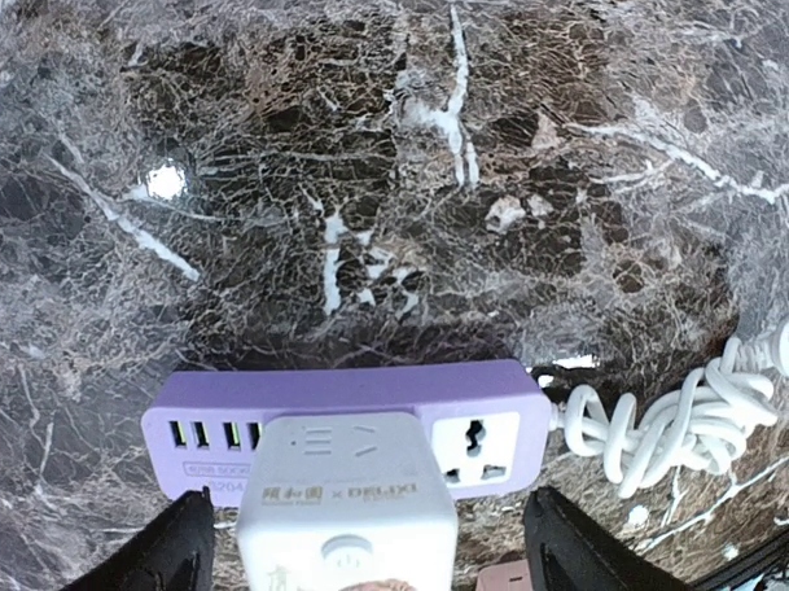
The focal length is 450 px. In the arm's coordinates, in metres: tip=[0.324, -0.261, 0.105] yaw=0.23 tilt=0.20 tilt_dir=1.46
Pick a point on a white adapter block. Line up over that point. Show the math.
White adapter block: pixel (346, 500)
Spot straight below the gripper: (371, 492)
Error right in the picture ≈ -0.006 m
Error up in the picture ≈ -0.003 m
Picture right, in the arm's axes = (cos(yaw), sin(yaw)) = (cos(0.23), sin(0.23)) = (0.974, 0.228)
Picture up, in the arm's axes = (-sin(yaw), cos(yaw)) = (-0.228, 0.974)
Move = error right · picture right + error up · picture up = -0.006 · (0.974, 0.228) + (-0.003) · (-0.228, 0.974) = (-0.005, -0.004) m
New position = tip + move = (0.324, -0.261) + (-0.005, -0.004) = (0.319, -0.265) m
Distance to move = √((-0.005)² + (-0.004)²) = 0.006 m
Already lined up (within 0.02 m)? 0.006 < 0.02, so yes
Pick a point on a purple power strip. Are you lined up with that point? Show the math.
Purple power strip: pixel (202, 423)
Spot straight below the gripper: (371, 492)
Error right in the picture ≈ -0.059 m
Error up in the picture ≈ -0.012 m (as if seen from straight overhead; perspective puts the point's pixel above the landing spot)
Picture right, in the arm's axes = (cos(yaw), sin(yaw)) = (cos(0.23), sin(0.23)) = (0.974, 0.228)
Picture up, in the arm's axes = (-sin(yaw), cos(yaw)) = (-0.228, 0.974)
Move = error right · picture right + error up · picture up = -0.059 · (0.974, 0.228) + (-0.012) · (-0.228, 0.974) = (-0.055, -0.025) m
New position = tip + move = (0.324, -0.261) + (-0.055, -0.025) = (0.269, -0.286) m
Distance to move = √((-0.055)² + (-0.025)²) = 0.060 m
Lined up (within 0.02 m)? 0.060 ≥ 0.02, so no
